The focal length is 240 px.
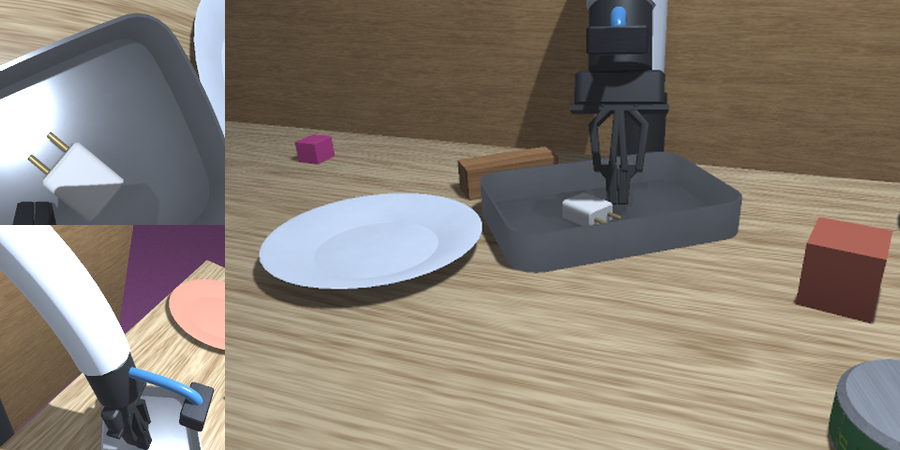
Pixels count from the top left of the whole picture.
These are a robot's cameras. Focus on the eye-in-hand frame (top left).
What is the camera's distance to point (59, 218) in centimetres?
15.6

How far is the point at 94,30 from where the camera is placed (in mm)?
146

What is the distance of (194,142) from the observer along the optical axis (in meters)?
0.194

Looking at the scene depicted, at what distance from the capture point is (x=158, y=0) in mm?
212

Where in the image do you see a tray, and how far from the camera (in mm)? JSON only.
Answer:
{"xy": [7, 115], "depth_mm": 156}

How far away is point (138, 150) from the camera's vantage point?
0.588 feet

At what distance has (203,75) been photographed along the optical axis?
7.44 inches

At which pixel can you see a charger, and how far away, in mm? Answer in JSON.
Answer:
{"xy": [79, 179], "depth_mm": 143}

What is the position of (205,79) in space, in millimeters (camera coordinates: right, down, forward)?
(77, -25, 190)

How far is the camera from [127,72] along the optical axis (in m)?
0.186

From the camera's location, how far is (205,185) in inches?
7.59
